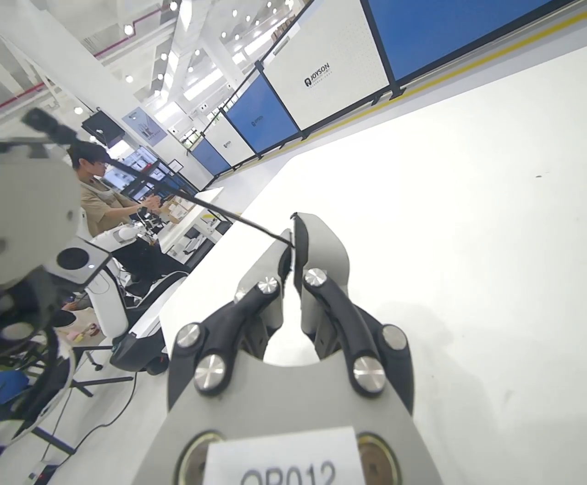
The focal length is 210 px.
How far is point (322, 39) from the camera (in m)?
2.004
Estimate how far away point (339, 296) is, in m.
0.080
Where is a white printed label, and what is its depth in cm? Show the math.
Pixel: (324, 457)
Edges: (207, 456), (359, 456)
Span in the image = 359 - 207 = 152 px
Actual span ≈ 3.3 cm
Distance = focal length × actual span / span in the image = 210 × 3.3 / 152 = 4.6 cm
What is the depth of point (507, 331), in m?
0.131
